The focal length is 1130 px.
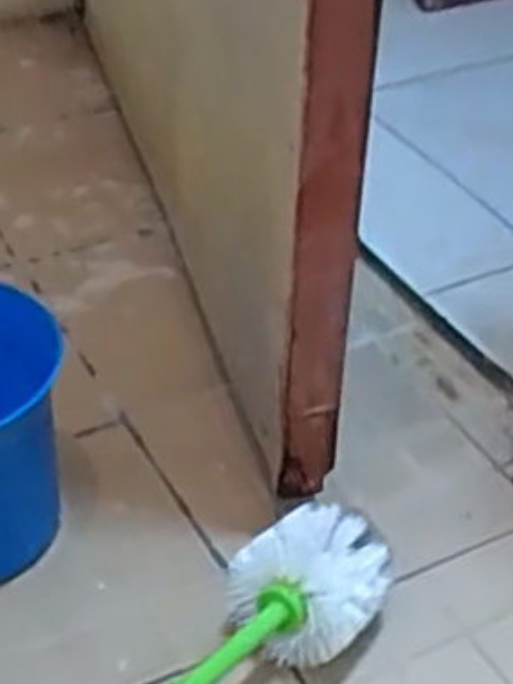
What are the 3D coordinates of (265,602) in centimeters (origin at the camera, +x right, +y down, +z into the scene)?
(0.5, 13.6, 57.9)

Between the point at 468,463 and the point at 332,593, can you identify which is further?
the point at 468,463

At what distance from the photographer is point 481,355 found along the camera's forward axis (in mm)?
828

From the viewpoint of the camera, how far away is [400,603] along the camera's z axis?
25.50 inches

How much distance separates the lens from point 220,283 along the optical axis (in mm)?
757

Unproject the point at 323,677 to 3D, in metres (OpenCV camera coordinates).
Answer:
(0.037, 0.185, 0.606)

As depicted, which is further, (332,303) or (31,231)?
(31,231)

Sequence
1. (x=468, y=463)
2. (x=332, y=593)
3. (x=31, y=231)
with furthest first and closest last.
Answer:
1. (x=31, y=231)
2. (x=468, y=463)
3. (x=332, y=593)

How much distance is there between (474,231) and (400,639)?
0.433 meters

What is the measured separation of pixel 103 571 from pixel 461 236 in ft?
1.473

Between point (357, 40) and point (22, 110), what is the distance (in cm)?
63.7

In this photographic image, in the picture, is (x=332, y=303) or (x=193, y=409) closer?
(x=332, y=303)

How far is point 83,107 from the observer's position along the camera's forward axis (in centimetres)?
111.9

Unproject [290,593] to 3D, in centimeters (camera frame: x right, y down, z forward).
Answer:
(1.8, 13.1, 58.0)

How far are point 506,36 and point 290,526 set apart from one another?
85.8 centimetres

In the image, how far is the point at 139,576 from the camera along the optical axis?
65.6 cm

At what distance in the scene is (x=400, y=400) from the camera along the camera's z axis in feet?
2.662

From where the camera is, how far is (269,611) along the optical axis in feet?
1.883

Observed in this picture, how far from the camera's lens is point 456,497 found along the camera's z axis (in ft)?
2.378

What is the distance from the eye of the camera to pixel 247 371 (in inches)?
28.00

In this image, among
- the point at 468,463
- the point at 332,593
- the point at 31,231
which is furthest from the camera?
the point at 31,231

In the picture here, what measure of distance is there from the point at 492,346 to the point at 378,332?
9.4 cm

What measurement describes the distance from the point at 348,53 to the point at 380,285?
1.294 ft
